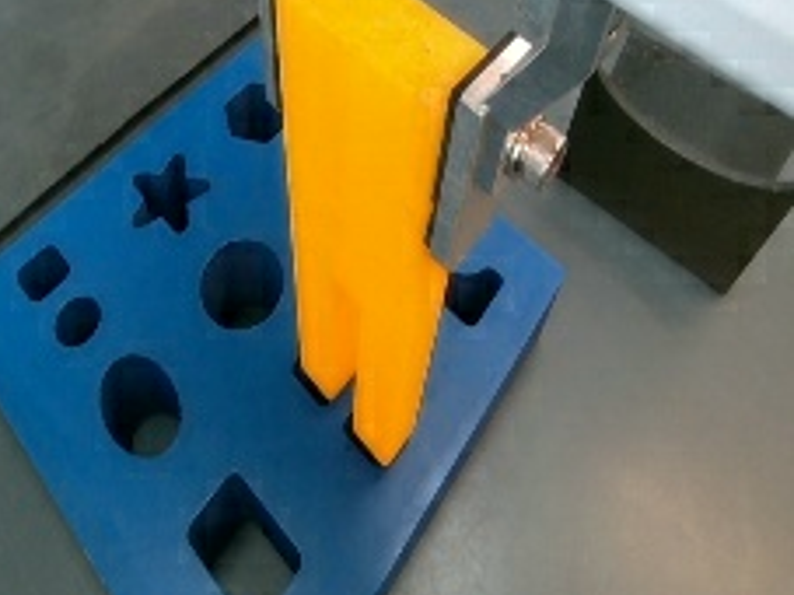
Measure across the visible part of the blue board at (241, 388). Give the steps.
True span ≈ 22.9 cm
Endpoints: (26, 236), (425, 519)
Span in pixels = √((425 - 26)² + (519 - 236)²) = 489 px
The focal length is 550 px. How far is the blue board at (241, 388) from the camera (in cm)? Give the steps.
Distance = focal length · true span / span in pixels = 550 · 22.9 / 489 = 25.8 cm
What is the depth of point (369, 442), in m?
0.227
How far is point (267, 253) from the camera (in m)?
0.292
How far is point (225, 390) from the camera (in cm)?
25.0
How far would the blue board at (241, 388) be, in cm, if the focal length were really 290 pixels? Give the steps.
Distance = focal length · true span / span in pixels = 290 · 22.9 / 489 = 13.6 cm
